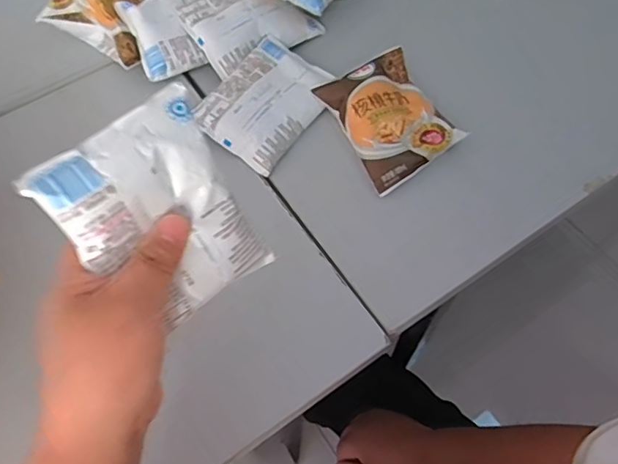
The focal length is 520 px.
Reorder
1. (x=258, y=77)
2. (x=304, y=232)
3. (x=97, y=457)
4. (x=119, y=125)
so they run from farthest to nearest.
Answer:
(x=258, y=77) > (x=304, y=232) > (x=119, y=125) > (x=97, y=457)

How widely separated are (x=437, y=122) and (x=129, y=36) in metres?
0.318

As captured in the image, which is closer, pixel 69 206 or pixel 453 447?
pixel 69 206

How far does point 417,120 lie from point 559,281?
1.516 meters

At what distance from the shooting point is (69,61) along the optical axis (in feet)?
1.929

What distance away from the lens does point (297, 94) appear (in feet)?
1.627

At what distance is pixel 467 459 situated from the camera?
0.524 m

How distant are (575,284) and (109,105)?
167.5 cm

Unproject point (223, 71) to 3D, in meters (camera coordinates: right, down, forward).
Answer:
(-0.086, -0.161, 0.519)

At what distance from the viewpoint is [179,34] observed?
1.717 ft

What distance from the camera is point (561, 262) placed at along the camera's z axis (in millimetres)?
1691

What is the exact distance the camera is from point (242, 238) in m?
0.312

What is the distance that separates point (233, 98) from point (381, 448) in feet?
1.346

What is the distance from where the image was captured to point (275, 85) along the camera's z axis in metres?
0.498

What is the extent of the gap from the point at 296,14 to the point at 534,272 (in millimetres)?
1508

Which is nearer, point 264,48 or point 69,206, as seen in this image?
point 69,206

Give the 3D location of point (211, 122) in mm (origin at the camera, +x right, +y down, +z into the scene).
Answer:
(-90, -102, 481)

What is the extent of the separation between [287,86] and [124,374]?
1.084ft

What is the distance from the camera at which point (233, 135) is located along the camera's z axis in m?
0.480

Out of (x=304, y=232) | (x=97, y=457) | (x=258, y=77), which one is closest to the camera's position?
(x=97, y=457)

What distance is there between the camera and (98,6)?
520 mm

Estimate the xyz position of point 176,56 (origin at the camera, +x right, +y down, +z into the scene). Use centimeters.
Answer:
(-13.3, -17.6, 51.8)

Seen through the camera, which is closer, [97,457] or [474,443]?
[97,457]
